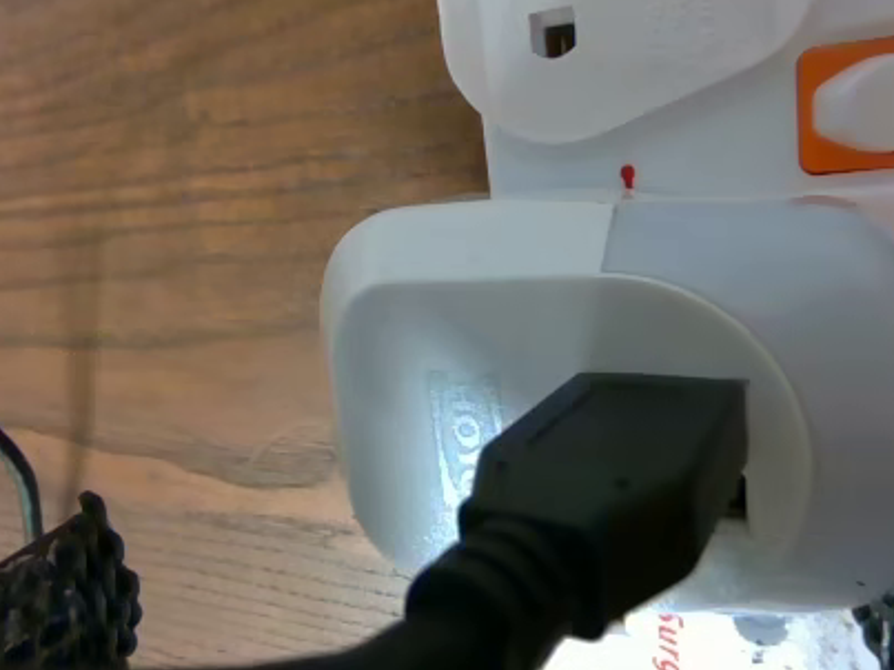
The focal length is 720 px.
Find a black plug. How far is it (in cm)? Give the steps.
Location: (611, 471)
Edge pixels: (480, 457), (691, 570)
Apparent size = √((691 − 480)² + (570 − 457)²) = 239 px
Real size ≈ 1.6 cm
Distance from the camera = focal length × real size / apparent size = 720 × 1.6 / 239 = 4.8 cm
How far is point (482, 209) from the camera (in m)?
0.08
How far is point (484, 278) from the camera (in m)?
0.08
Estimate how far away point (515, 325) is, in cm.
7.6
